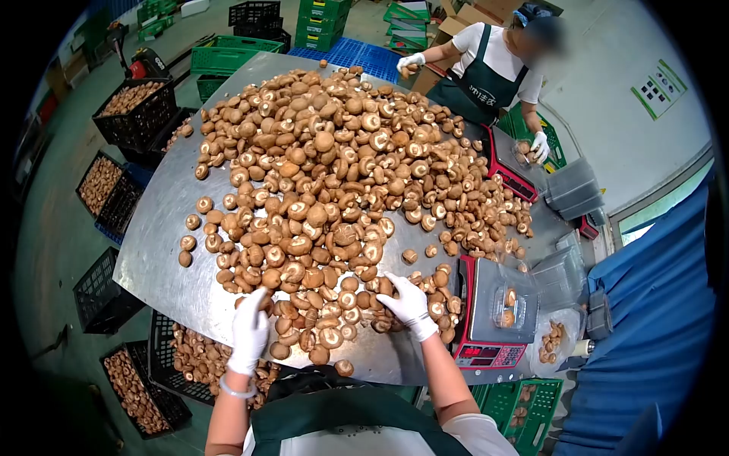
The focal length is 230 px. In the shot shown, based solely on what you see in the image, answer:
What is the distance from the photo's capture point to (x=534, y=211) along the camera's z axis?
0.973 m

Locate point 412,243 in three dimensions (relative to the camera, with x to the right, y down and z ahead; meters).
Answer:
(0.132, 0.028, 0.652)

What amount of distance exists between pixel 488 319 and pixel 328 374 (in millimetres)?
417

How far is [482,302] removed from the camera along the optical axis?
0.533 m

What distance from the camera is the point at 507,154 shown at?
817 mm

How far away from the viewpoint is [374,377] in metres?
0.499

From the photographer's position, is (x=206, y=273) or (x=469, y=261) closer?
(x=206, y=273)

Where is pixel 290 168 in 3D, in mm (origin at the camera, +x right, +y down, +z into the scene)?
(-187, -161, 546)

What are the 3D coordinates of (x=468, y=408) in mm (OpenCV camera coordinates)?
(194, 328, 318)

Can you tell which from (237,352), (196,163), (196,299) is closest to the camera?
(237,352)

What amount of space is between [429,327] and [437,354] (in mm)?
59

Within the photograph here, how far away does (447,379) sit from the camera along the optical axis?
0.365 metres

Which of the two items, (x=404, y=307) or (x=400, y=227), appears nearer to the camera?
(x=404, y=307)

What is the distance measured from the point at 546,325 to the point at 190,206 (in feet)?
4.001

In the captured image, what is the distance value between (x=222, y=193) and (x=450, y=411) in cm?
74.5

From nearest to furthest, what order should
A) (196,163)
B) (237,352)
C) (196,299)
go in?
(237,352) → (196,299) → (196,163)

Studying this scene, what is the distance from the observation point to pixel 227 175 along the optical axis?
56.9cm

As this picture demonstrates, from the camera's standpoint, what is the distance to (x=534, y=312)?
0.563 metres

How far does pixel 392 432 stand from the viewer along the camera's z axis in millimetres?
194

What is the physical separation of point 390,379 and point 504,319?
328 millimetres

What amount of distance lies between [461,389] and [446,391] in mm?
33

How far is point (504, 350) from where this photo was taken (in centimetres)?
54.8

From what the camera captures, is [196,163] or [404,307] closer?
[404,307]
